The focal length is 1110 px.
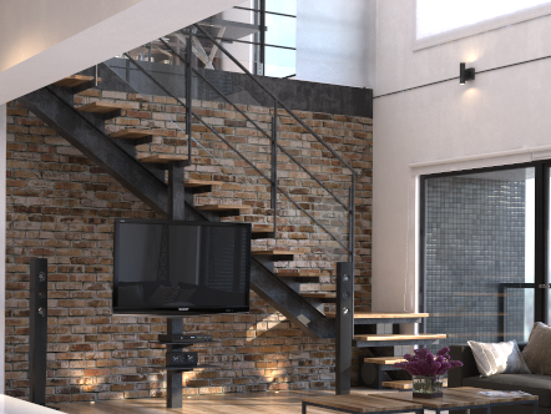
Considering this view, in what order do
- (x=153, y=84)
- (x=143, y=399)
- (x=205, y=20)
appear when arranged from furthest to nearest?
1. (x=205, y=20)
2. (x=143, y=399)
3. (x=153, y=84)

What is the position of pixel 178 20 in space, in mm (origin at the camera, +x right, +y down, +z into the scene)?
(-434, -840, 5093)

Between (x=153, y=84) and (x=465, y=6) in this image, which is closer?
(x=153, y=84)

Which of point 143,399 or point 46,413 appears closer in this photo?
point 46,413

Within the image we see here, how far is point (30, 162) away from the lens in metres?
9.25

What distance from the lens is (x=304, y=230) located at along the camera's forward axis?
944 cm

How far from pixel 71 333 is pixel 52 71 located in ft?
11.5

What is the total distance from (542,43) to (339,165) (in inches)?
100

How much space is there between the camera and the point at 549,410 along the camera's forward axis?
7106 mm

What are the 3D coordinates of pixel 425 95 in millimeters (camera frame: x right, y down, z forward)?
(1404, -1038, 10346)

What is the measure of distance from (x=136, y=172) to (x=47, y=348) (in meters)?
1.64

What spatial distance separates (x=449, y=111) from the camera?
395 inches

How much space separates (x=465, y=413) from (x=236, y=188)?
11.1 feet

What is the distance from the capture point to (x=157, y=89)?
347 inches

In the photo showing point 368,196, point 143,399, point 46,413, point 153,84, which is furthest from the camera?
point 368,196

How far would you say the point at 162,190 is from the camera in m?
9.33

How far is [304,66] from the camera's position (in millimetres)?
10602

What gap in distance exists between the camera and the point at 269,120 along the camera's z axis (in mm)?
9316

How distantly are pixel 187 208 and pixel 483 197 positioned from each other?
258 centimetres

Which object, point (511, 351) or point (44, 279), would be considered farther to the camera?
point (44, 279)

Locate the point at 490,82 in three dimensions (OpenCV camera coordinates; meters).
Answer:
(1.86, -1.07, 9.57)

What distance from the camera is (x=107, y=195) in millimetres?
9581

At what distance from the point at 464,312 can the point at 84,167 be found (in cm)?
356
